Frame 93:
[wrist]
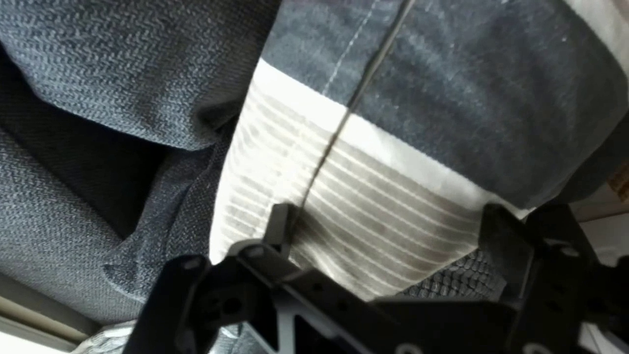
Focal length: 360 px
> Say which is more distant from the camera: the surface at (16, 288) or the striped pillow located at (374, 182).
the surface at (16, 288)
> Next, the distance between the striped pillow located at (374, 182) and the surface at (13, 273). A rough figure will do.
37 centimeters
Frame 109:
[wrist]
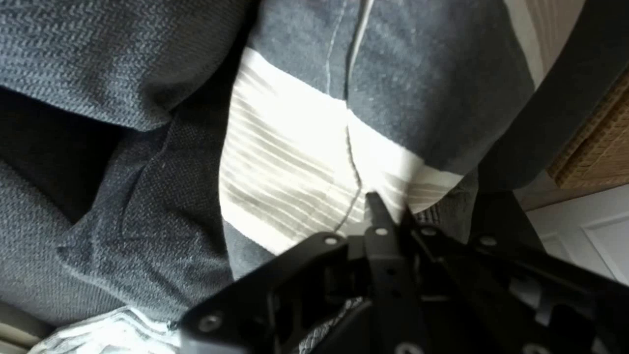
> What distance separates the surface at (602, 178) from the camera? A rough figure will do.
117 centimeters
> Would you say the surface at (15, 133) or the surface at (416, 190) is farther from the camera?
the surface at (15, 133)
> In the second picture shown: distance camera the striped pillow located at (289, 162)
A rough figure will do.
17 centimeters
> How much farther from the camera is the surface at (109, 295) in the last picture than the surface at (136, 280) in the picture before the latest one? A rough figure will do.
15 centimeters
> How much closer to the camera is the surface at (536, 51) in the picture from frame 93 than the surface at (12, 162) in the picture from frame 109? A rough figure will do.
11 centimeters
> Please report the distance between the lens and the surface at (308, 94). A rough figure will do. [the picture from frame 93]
15 centimeters
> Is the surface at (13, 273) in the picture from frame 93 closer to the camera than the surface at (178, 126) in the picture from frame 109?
nope
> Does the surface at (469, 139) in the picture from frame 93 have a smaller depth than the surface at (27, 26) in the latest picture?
yep
